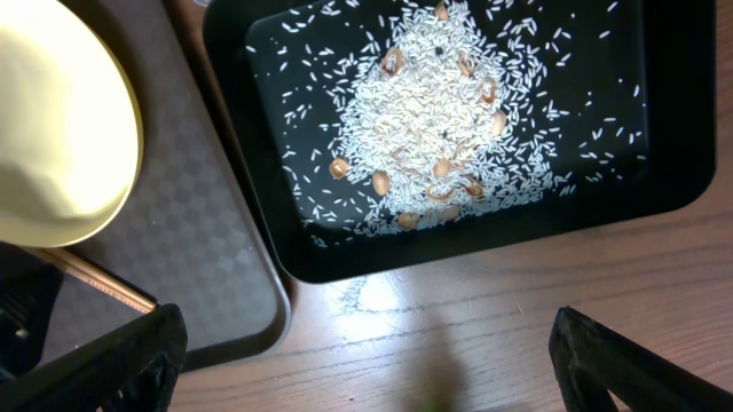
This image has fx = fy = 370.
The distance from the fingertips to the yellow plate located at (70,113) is 29.2 cm.
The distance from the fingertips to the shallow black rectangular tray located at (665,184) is 25.0 cm.
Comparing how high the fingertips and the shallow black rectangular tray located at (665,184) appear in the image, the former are lower.
